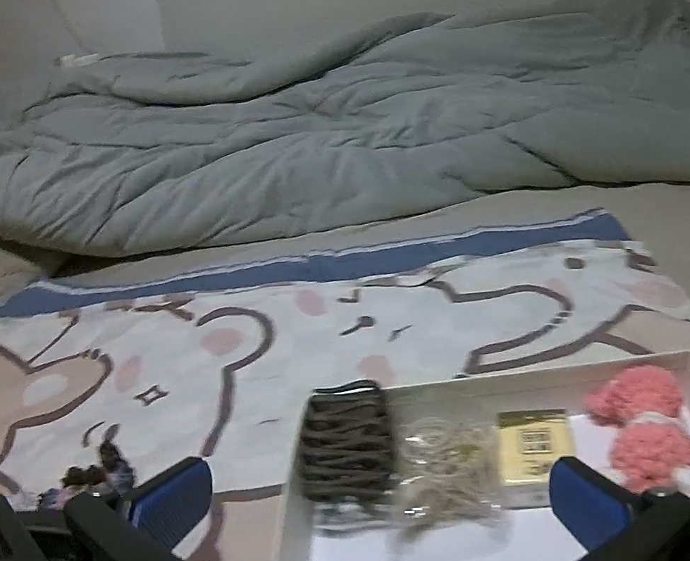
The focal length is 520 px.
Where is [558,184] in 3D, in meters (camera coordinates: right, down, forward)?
(0.334, -0.158, 0.773)

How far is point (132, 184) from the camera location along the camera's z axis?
76.1 centimetres

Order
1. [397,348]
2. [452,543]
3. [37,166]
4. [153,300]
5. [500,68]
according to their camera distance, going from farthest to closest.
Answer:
1. [500,68]
2. [37,166]
3. [153,300]
4. [397,348]
5. [452,543]

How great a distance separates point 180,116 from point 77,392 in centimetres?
59.0

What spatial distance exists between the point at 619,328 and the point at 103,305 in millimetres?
582

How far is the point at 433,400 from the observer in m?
0.380

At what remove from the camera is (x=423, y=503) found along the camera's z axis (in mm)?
306

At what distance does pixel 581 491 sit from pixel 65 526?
0.110 meters

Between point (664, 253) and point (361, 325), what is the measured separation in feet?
1.294

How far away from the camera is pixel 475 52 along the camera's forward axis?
37.15 inches

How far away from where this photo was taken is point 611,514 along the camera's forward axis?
9.1 centimetres

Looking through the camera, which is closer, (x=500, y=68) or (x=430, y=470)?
(x=430, y=470)

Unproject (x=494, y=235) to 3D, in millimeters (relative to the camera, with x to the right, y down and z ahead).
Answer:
(190, -59, 652)

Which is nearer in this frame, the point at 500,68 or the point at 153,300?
the point at 153,300

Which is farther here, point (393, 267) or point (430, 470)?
point (393, 267)

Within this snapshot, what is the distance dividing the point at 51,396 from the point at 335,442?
35.3 cm

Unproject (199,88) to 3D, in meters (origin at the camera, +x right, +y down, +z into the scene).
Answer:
(-0.293, -0.387, 0.978)

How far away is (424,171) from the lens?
763 millimetres

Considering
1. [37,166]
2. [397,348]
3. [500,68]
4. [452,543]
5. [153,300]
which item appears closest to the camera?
[452,543]

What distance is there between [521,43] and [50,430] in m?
1.014

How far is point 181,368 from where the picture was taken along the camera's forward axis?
19.88 inches

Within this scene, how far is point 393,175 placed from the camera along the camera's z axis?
0.763m

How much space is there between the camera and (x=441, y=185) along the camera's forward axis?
0.764 metres
